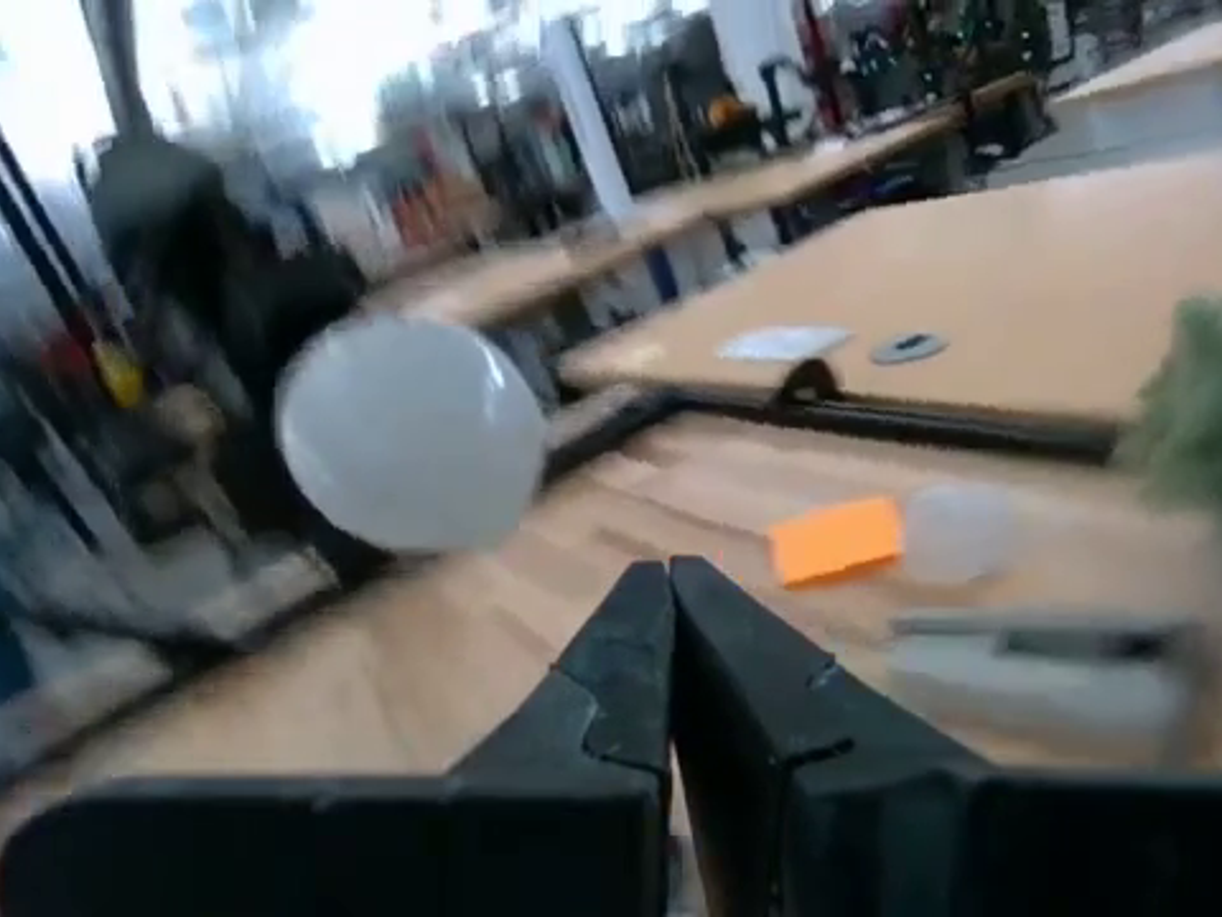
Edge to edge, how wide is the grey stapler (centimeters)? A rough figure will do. 5 centimeters
